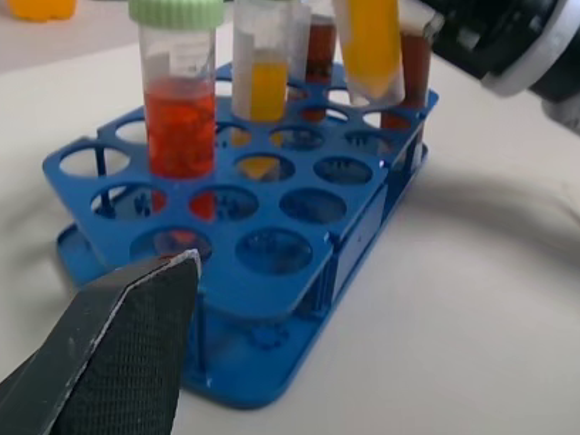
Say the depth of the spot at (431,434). Close to 19.2 centimetres.
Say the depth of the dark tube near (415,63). Close to 31.7 centimetres.
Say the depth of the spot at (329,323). Close to 23.7 centimetres.
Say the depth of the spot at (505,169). Close to 36.7 centimetres.
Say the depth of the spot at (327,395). Close to 20.4 centimetres.
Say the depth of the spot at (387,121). Close to 32.7 centimetres.
